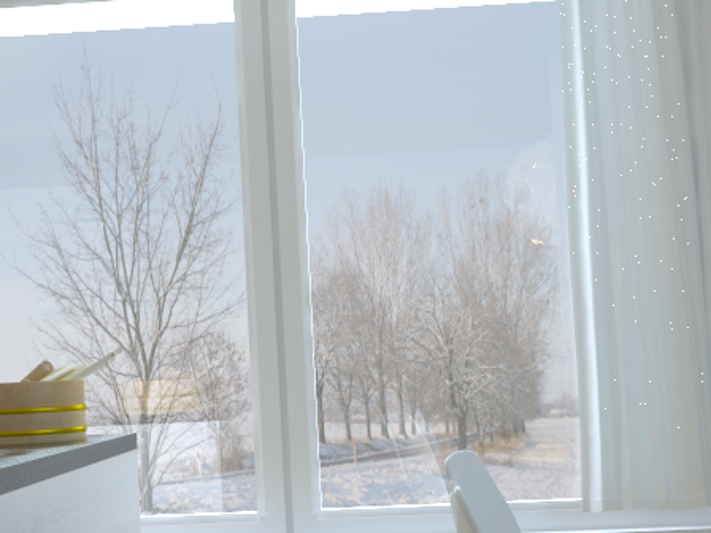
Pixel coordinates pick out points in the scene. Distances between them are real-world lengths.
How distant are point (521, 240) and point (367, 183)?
1.76 ft

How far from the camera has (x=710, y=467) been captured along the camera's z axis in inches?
173

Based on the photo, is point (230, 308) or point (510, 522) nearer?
point (510, 522)

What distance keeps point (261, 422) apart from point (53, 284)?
0.84m

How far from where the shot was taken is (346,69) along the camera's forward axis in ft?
15.4

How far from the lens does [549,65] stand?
471 cm

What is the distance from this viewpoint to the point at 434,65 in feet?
15.5

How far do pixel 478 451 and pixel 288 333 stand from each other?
0.73 m

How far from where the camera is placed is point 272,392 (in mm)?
4590

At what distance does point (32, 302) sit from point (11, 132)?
1.91ft

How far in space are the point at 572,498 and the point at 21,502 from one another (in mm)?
2700

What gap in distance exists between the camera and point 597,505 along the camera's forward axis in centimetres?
442

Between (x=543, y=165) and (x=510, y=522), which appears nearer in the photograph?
(x=510, y=522)

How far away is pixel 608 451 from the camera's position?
4427 millimetres

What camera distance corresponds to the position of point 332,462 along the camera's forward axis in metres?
4.61

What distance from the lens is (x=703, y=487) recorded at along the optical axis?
4357mm

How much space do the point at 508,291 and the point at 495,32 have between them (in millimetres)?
862

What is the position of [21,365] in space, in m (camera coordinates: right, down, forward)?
(-1.12, 0.33, 4.63)

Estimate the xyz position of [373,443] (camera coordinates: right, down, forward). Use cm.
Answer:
(6, 58, 461)

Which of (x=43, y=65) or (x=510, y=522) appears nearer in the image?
(x=510, y=522)

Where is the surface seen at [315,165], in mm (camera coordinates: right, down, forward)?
(-136, -336, 4681)
